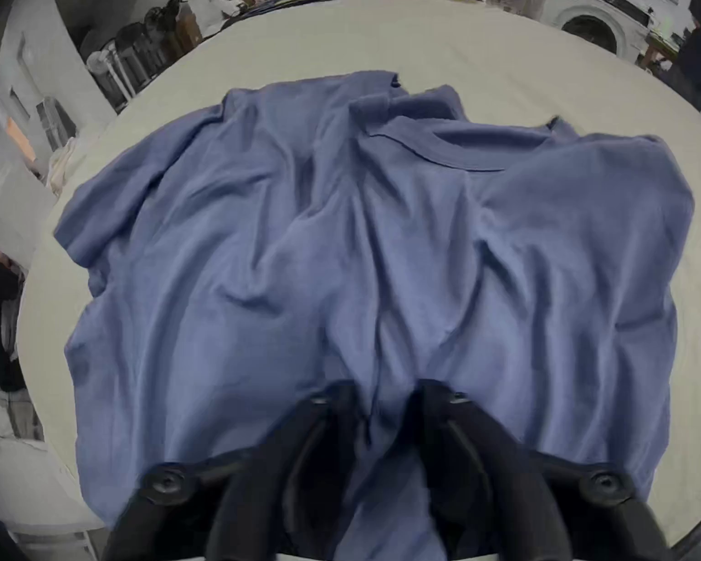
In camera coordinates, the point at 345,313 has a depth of 14.5 cm.
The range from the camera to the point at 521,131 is 12.1 cm.
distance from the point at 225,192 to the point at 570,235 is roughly 25.6 cm
